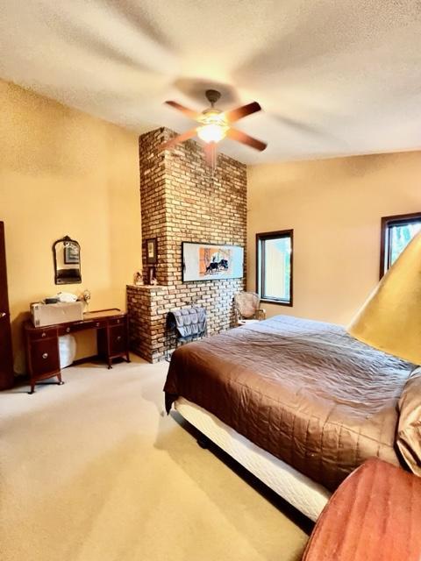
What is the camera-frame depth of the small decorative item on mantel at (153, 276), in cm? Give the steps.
Edges: (151, 265), (153, 285)
True size across the line of sight ≈ 31.4 cm
Apparent size = √((153 - 151)² + (285 - 265)²) = 20 px
Focal length ≈ 260 px
Depth = focal length · true size / apparent size = 260 · 31.4 / 20 = 408.2 cm
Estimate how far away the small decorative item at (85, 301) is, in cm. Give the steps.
Edges: (89, 290), (83, 312)
True size across the line of sight ≈ 31.7 cm
Apparent size = √((89 - 83)² + (312 - 290)²) = 23 px
Depth = focal length · true size / apparent size = 260 · 31.7 / 23 = 358.3 cm
